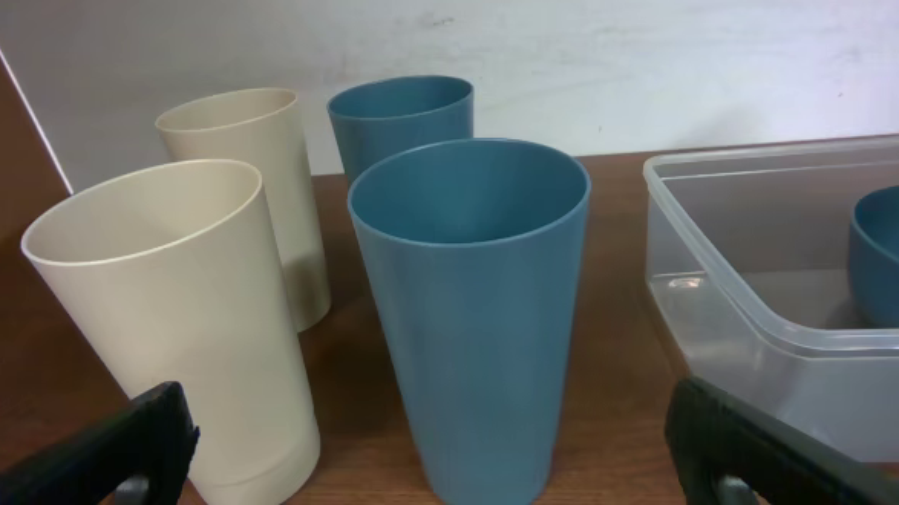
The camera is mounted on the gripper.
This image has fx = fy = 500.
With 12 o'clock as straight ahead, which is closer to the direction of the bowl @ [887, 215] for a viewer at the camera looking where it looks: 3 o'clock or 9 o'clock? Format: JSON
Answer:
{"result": "3 o'clock"}
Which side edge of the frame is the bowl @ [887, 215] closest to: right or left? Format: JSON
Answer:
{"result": "right"}
